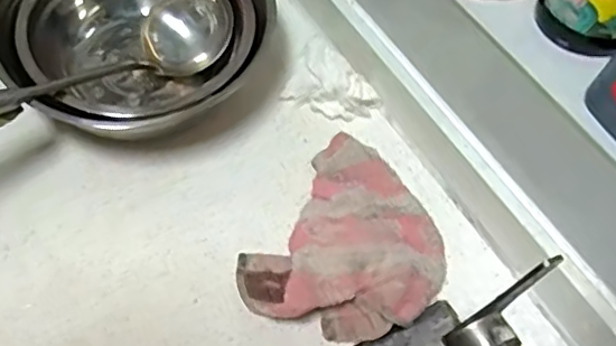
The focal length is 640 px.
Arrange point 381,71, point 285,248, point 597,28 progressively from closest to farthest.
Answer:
point 597,28 < point 285,248 < point 381,71

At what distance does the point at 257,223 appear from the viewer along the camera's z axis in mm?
534

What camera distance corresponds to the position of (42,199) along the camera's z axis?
51.9 cm

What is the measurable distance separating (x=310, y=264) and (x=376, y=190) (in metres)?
0.095

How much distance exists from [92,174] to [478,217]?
0.335 metres

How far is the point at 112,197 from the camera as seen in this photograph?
53.1cm

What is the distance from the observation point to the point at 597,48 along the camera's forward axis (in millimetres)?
501

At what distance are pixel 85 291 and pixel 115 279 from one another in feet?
0.086

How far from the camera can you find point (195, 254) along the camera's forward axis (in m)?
0.512

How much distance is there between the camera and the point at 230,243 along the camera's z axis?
520 mm

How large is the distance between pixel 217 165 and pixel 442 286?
0.700ft

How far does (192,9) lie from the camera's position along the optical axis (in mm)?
609

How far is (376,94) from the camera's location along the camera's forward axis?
610 mm

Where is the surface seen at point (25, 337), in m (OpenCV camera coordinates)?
(-0.217, 0.127, 0.459)

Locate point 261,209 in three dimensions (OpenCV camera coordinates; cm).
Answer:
(-4.1, 3.1, 54.3)

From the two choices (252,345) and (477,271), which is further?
(477,271)

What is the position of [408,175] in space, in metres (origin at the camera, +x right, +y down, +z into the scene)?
(0.085, 0.002, 0.582)

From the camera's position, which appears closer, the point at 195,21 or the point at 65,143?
the point at 65,143

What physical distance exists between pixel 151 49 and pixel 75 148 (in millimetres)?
122

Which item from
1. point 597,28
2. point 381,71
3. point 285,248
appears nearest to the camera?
point 597,28

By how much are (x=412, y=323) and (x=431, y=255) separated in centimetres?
5.7

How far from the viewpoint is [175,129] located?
567 millimetres

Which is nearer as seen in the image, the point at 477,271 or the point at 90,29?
the point at 477,271
